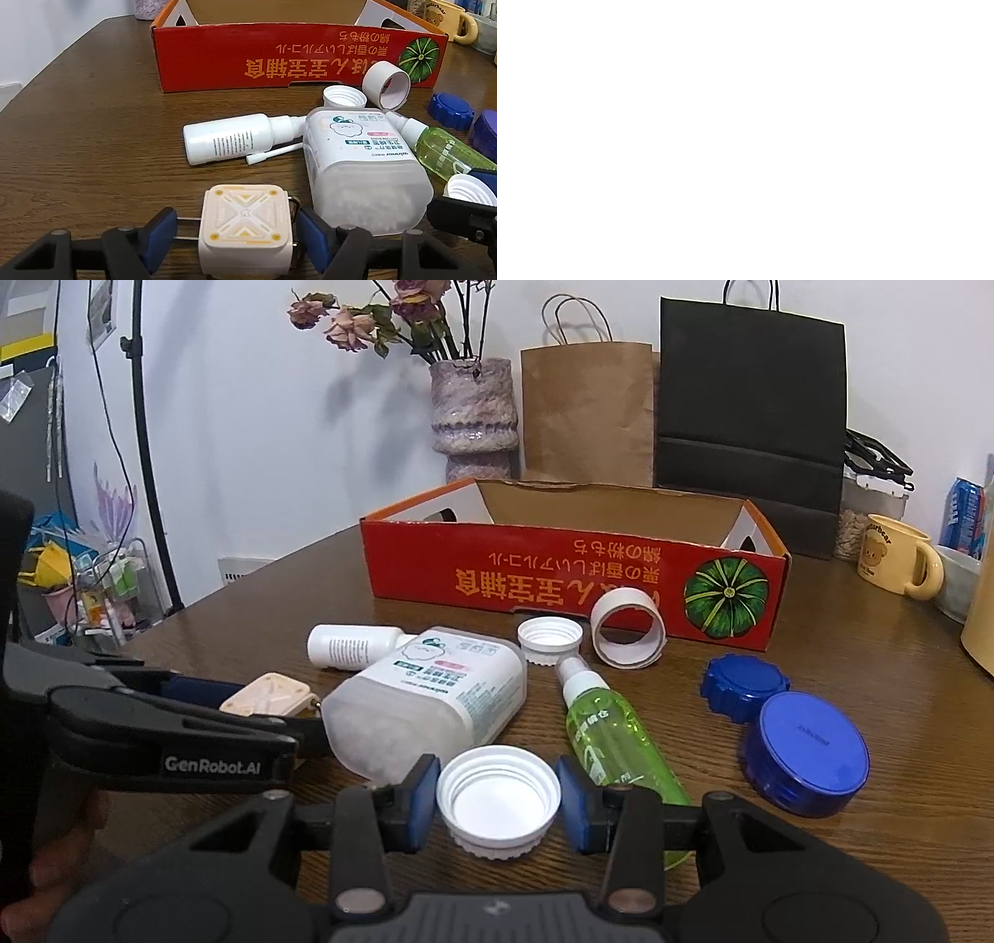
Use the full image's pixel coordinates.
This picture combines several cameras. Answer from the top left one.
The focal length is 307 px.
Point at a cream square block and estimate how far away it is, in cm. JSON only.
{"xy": [244, 232], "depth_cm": 13.2}
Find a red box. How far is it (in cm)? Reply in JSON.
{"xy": [297, 57], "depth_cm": 29.6}
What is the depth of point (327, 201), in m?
0.151
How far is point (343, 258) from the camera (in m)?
0.079
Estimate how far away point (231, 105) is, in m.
0.291
